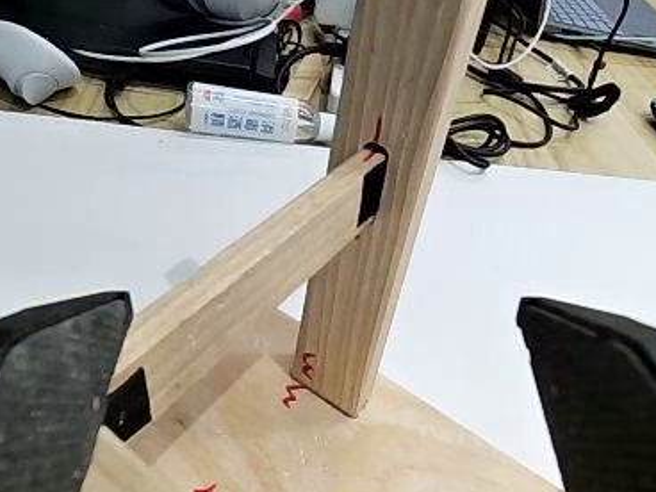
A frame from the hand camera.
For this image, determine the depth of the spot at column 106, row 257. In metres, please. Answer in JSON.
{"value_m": 0.317}

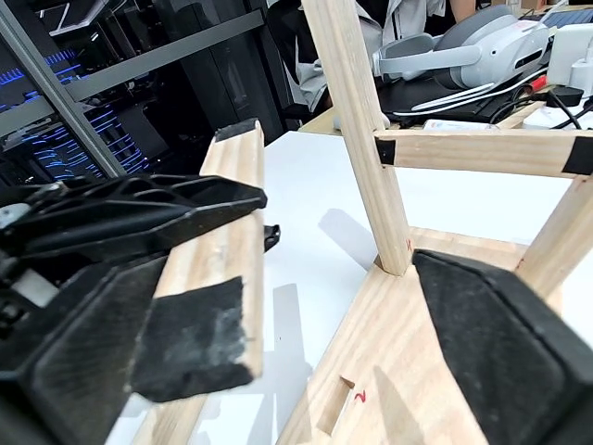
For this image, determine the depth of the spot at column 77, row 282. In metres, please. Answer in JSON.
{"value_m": 0.064}

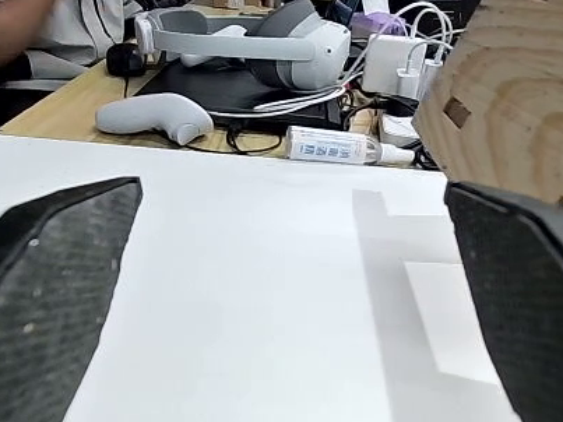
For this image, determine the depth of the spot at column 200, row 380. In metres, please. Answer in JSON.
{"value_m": 0.236}

